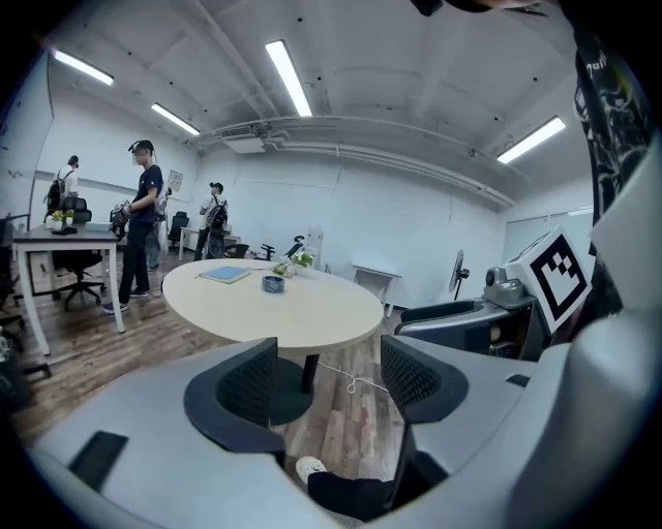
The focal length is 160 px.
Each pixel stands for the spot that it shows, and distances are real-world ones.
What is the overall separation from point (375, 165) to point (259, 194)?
2775mm

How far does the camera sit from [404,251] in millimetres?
3020

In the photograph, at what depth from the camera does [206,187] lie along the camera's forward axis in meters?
3.621

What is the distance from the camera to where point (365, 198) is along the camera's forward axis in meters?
3.068

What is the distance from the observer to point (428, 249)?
2948 millimetres

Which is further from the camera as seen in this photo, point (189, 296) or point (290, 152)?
point (290, 152)

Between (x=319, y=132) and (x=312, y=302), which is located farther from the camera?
(x=319, y=132)

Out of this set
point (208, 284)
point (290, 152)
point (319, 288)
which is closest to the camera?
point (208, 284)

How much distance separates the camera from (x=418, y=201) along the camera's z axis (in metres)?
2.916

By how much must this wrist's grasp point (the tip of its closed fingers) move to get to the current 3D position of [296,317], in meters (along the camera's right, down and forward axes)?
(-0.110, 0.099, 0.327)

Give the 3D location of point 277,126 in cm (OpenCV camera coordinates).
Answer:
(-116.1, -301.9, 263.7)

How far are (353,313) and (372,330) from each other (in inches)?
4.13

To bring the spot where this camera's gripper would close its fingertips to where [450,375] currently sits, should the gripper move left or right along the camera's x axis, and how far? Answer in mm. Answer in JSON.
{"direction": "right", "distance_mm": 35}

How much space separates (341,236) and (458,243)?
2580 millimetres

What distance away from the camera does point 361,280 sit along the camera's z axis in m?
3.201

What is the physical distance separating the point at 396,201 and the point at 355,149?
133.1 centimetres

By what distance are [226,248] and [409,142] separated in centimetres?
433.9

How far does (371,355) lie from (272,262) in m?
1.344

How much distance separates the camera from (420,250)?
297.3cm

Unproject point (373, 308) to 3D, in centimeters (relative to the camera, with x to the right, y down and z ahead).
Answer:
(18.2, 18.4, 64.4)

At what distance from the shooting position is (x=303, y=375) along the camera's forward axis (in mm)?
874

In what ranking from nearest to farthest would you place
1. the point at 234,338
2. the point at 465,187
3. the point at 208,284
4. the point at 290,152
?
the point at 234,338
the point at 208,284
the point at 465,187
the point at 290,152

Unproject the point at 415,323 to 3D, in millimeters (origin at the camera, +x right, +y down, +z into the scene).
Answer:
(74, 52, 124)

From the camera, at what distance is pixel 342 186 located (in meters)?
3.119

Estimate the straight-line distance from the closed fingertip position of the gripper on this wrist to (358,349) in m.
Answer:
1.699

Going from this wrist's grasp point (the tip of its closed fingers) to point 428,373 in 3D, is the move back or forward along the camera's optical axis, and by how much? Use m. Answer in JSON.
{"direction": "back", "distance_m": 0.061}
